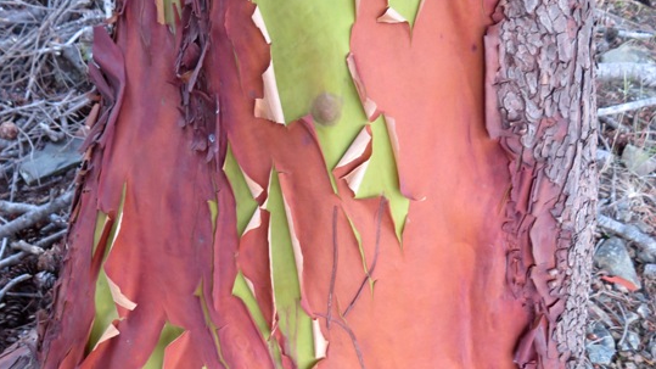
### Quick check: how far is the gray rock located at column 51, row 161 from the fallen branch located at column 21, row 223? Measure in m.
0.17

